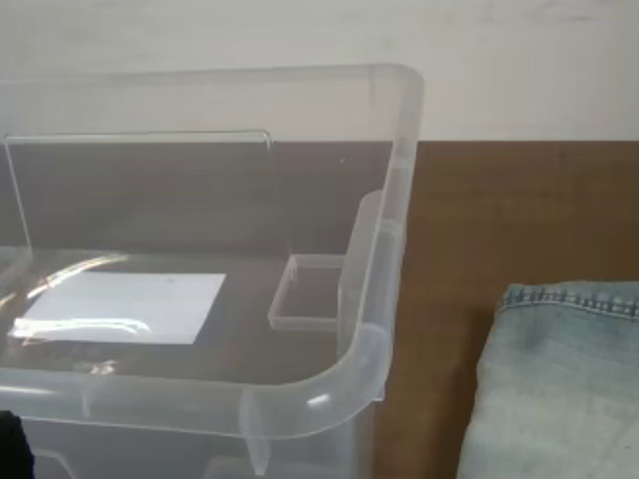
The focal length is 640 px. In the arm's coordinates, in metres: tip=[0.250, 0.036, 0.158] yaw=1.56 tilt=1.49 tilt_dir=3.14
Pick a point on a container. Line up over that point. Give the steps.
Container: at (296, 391)
Where the gripper would land: below the image
Error right in the image ≈ -0.012 m
Error up in the image ≈ 0.048 m
Image right, in the arm's axes = (cos(yaw), sin(yaw)) = (cos(1.56), sin(1.56)) = (0.011, 1.000)
Image up, in the arm's axes = (-sin(yaw), cos(yaw)) = (-1.000, 0.011)
Move = error right × image right + error up × image up = -0.012 × (0.011, 1.000) + 0.048 × (-1.000, 0.011) = (-0.048, -0.011) m
Target = tip + move = (0.250, 0.036) + (-0.048, -0.011) = (0.202, 0.025) m
Length of the move = √((-0.048)² + (-0.011)²) = 0.049 m
Lined up before moving (within 0.02 m)? 0.049 ≥ 0.02, so no
